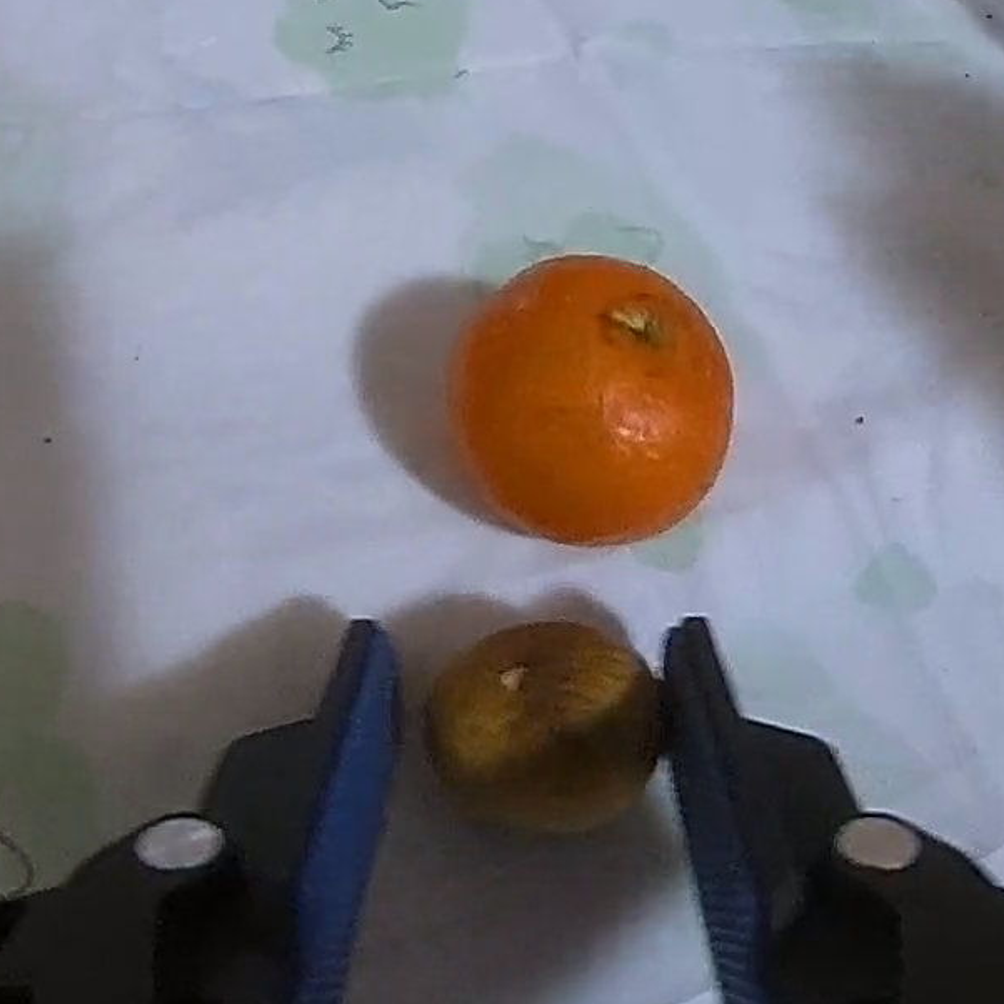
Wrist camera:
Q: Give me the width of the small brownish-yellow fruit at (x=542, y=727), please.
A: 2.6 cm
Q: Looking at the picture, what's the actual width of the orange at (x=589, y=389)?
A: 3.6 cm
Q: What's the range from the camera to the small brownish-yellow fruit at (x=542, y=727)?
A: 10.6 cm
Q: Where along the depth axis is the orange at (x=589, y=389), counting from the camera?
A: 12.3 cm
